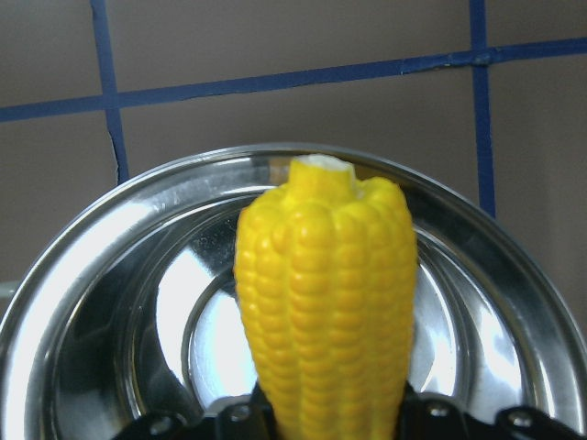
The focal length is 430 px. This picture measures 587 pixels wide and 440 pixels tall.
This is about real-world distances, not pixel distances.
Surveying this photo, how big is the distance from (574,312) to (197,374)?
0.250m

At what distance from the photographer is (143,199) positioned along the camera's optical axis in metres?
0.159

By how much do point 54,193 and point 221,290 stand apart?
0.142 meters

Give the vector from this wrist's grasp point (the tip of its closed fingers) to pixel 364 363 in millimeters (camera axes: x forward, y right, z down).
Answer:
(-45, 7, -19)

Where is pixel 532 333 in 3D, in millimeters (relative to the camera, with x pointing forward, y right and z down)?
(160, 89, 42)

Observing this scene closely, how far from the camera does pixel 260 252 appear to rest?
108 mm

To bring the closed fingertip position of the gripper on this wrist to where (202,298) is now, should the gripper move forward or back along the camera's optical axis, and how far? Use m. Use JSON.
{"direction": "forward", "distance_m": 0.091}

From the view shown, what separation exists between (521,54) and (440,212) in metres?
0.178

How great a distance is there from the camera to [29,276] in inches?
6.43

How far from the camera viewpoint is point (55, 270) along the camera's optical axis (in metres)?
0.165

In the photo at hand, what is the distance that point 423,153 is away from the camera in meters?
0.277

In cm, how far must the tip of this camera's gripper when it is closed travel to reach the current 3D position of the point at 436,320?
9.0

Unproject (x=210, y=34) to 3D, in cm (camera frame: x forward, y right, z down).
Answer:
(27.5, -5.4, -12.1)

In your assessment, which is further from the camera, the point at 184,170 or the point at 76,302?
the point at 76,302

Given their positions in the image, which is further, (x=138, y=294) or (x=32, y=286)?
(x=138, y=294)

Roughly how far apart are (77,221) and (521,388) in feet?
0.612

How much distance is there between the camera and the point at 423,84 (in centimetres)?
27.3

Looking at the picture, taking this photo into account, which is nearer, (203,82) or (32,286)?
(32,286)

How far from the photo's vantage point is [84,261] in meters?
0.167

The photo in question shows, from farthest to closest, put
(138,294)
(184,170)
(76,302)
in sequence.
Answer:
(138,294) → (76,302) → (184,170)

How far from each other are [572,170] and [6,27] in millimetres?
383

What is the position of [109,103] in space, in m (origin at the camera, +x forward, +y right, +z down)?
(0.284, -0.123, -0.079)

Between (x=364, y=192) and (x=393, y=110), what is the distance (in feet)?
0.588

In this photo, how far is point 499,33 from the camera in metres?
0.267

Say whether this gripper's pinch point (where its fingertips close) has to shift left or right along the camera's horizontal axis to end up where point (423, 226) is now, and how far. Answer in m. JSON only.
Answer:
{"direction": "right", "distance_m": 0.035}

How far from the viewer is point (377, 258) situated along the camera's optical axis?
105mm

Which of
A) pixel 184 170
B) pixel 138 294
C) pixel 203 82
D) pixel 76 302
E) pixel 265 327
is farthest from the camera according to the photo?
pixel 203 82
